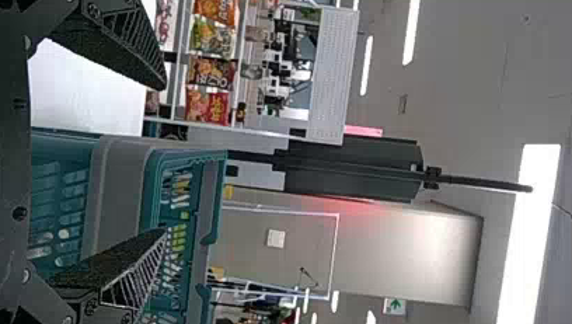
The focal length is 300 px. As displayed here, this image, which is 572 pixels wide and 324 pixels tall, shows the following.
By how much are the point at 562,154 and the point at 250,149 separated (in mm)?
1923

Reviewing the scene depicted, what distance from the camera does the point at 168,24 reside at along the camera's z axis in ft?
5.19

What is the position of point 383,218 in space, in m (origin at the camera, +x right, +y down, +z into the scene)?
(0.739, 0.426, 2.308)

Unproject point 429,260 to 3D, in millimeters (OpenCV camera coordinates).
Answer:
(1092, 746, 2306)

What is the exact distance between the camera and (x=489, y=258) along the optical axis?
85.88 inches

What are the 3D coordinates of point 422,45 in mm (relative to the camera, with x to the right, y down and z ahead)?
(1710, -1457, 3766)

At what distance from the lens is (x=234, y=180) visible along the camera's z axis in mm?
2329

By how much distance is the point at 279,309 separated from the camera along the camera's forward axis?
14.231ft

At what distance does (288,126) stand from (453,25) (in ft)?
7.25

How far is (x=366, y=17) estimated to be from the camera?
5.79m

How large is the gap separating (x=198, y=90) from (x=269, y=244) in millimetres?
1310

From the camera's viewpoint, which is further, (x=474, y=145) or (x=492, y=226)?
(x=474, y=145)

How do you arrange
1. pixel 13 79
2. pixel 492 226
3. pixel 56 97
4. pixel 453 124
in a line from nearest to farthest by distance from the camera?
1. pixel 13 79
2. pixel 56 97
3. pixel 492 226
4. pixel 453 124

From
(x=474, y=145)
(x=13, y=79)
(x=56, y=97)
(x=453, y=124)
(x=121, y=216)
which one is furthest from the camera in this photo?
(x=453, y=124)

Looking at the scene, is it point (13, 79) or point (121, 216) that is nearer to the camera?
point (13, 79)

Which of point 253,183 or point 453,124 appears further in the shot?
point 453,124

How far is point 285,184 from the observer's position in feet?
5.30

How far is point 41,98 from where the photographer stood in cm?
40.3

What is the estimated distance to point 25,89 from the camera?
0.278 feet

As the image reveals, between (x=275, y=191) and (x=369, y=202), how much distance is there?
0.73 m

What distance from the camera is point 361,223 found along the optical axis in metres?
2.31

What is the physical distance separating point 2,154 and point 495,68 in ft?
9.80

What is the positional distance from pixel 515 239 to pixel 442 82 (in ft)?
6.11
